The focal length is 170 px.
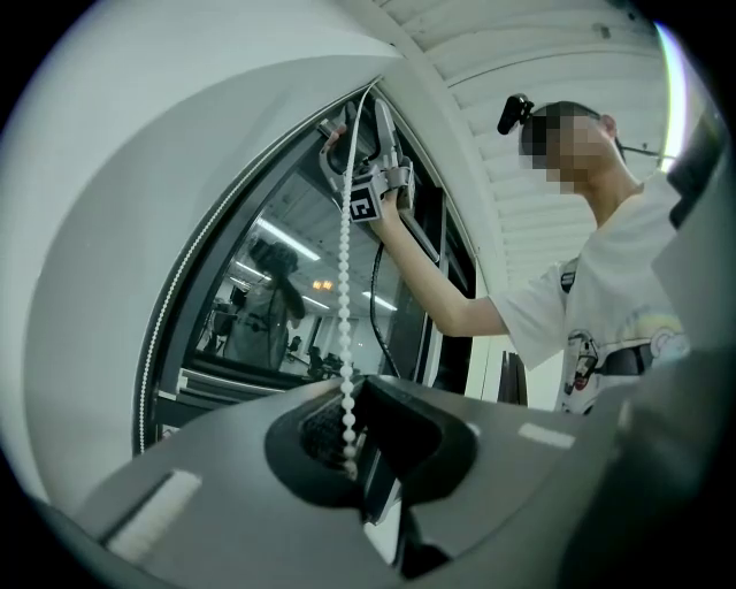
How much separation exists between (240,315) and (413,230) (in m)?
0.67

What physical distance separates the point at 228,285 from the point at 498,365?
3.08m

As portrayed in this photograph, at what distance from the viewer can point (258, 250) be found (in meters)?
0.32

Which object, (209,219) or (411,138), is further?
(411,138)

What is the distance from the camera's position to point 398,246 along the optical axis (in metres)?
0.29

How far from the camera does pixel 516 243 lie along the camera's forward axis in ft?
5.17

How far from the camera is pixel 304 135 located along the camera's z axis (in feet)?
1.13

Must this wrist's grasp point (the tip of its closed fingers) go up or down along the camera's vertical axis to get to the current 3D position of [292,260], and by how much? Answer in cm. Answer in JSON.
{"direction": "up", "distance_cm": 12.5}

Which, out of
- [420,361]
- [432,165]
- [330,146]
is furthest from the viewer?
[432,165]

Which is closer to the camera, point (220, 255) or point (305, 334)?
point (220, 255)

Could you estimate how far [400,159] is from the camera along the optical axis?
23.6cm

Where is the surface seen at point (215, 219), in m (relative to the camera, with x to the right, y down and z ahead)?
(-0.250, -0.121, 0.225)

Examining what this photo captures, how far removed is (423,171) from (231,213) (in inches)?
45.91

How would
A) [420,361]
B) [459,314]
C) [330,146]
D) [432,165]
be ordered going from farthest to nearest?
[432,165]
[420,361]
[459,314]
[330,146]

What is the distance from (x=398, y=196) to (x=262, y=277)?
315mm

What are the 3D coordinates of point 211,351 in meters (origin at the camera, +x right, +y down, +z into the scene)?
(-0.289, 0.113, 0.253)

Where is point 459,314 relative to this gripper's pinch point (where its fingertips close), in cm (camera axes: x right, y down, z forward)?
(17.6, -0.8, 20.2)

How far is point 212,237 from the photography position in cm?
23.0

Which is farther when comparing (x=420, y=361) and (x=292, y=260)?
(x=420, y=361)

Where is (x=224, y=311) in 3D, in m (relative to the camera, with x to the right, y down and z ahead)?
(-0.268, 0.038, 0.278)

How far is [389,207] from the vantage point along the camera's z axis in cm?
26.9

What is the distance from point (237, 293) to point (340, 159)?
0.30 m

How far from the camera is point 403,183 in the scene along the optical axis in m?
0.23

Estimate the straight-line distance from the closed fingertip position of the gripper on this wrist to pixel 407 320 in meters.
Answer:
0.61

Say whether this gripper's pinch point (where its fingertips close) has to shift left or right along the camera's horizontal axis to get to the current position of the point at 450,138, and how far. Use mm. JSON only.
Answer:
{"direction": "right", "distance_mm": 516}

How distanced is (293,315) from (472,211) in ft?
4.90

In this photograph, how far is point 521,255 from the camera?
5.585 feet
